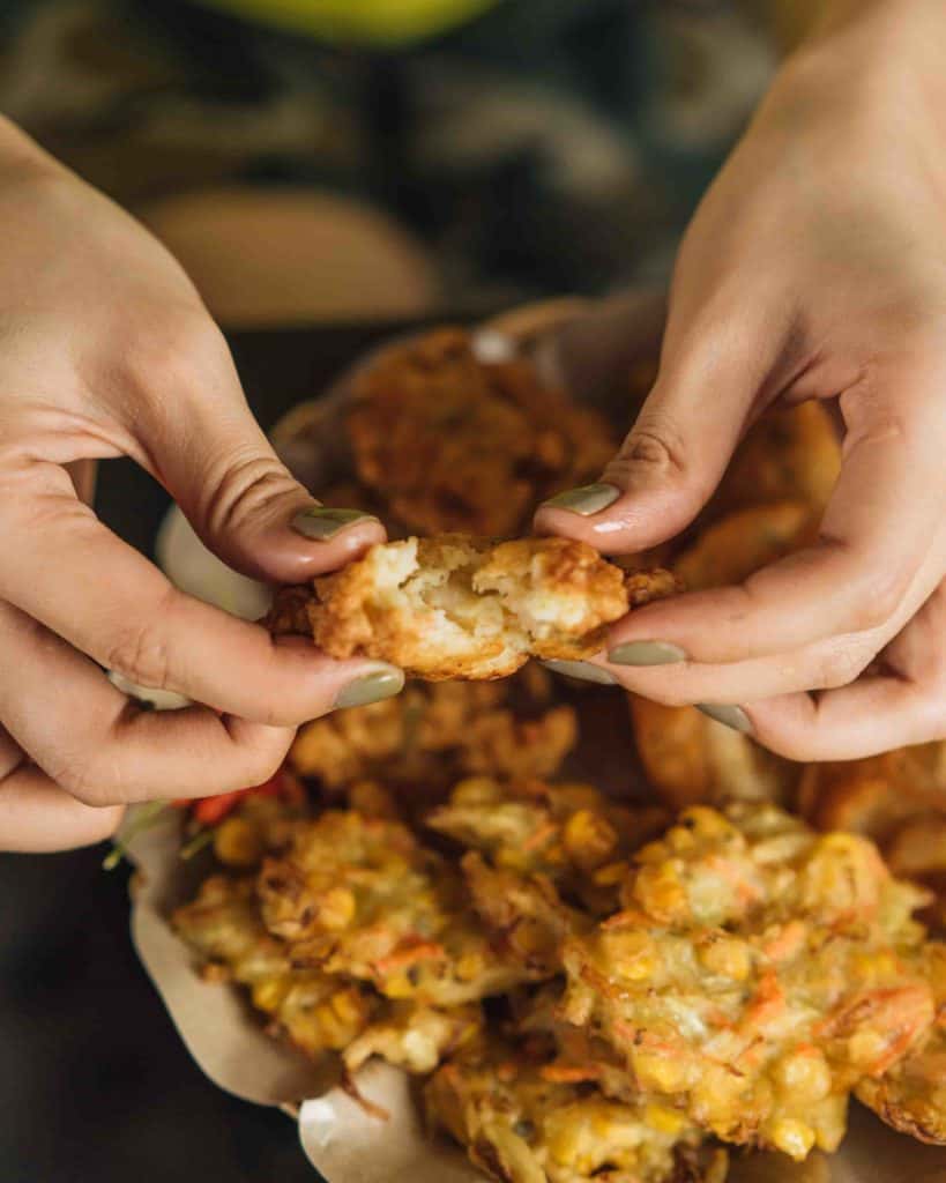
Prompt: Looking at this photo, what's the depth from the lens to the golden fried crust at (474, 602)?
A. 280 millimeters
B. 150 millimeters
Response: A

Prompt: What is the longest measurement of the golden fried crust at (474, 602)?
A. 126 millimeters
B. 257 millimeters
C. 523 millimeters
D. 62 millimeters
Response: D

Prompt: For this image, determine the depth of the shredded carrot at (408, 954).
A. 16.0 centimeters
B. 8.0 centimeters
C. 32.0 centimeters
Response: C

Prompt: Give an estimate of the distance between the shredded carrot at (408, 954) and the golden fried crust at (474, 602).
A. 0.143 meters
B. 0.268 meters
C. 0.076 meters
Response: C

